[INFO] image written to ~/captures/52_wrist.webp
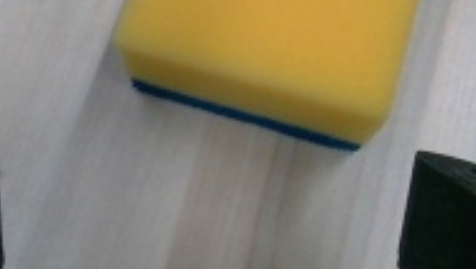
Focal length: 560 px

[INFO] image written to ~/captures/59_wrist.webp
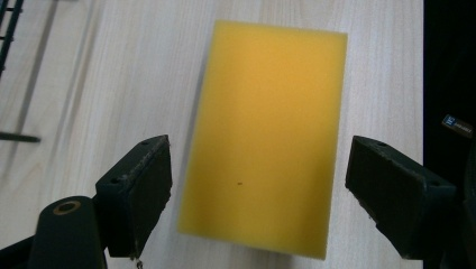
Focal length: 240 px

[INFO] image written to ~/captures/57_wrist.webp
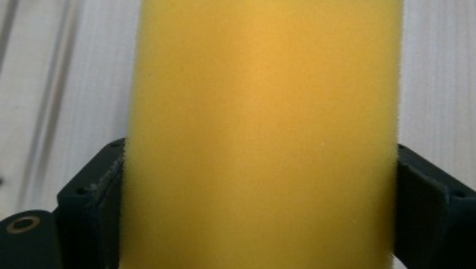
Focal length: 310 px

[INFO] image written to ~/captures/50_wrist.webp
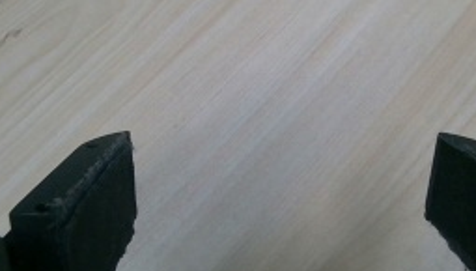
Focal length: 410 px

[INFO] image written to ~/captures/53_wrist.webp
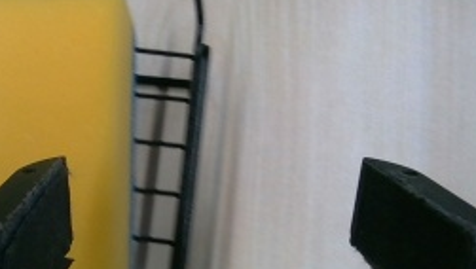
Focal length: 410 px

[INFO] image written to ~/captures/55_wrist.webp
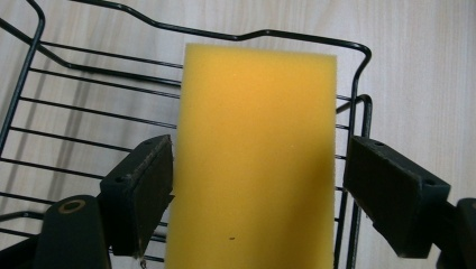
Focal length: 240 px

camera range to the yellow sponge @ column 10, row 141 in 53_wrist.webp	12 centimetres
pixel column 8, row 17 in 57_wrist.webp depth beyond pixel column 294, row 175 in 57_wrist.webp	8 centimetres
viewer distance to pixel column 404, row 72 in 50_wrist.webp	16 centimetres
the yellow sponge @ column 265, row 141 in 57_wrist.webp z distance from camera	7 centimetres
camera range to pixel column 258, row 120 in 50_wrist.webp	16 centimetres
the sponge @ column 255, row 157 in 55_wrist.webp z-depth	11 centimetres
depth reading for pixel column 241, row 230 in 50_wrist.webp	14 centimetres
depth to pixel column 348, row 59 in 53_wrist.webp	20 centimetres
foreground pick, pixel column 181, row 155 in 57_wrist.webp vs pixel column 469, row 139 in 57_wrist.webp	pixel column 181, row 155 in 57_wrist.webp
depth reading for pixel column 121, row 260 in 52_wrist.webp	16 centimetres
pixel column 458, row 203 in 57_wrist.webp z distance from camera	7 centimetres
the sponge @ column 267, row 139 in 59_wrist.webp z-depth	12 centimetres
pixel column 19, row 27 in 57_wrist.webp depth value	16 centimetres
